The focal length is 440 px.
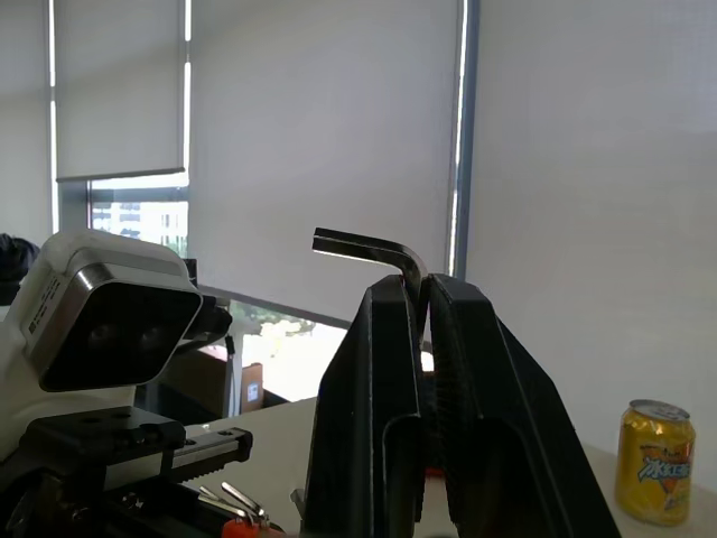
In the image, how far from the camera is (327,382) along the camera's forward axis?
70 millimetres

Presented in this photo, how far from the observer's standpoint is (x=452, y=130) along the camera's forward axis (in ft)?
2.81

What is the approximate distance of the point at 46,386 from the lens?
12.7 centimetres

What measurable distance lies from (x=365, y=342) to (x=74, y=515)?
10.5 centimetres

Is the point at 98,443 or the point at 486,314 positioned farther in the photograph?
the point at 98,443

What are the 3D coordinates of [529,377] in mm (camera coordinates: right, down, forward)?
(26, 17, 66)

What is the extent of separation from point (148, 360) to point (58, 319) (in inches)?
1.39

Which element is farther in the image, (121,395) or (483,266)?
(483,266)

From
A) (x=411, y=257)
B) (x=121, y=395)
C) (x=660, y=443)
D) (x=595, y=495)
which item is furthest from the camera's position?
(x=660, y=443)

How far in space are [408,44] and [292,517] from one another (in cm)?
86.0

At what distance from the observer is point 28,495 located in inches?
4.81

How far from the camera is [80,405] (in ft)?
0.46

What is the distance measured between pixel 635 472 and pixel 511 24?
73.0cm

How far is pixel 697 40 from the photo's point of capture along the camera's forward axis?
2.034 ft

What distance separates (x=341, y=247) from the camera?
10.8 centimetres

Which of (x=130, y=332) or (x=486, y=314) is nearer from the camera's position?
(x=486, y=314)

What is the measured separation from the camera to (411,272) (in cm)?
9.8

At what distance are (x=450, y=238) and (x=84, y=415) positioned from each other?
789 mm

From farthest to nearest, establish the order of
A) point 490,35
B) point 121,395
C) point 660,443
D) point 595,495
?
point 490,35, point 660,443, point 121,395, point 595,495

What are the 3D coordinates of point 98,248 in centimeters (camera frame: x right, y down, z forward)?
(-7.5, -0.6, 12.9)

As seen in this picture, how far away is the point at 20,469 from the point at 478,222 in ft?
2.64

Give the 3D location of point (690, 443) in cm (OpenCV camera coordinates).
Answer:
(33.7, 17.6, 43.8)

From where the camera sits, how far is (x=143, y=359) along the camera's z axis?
0.15 m
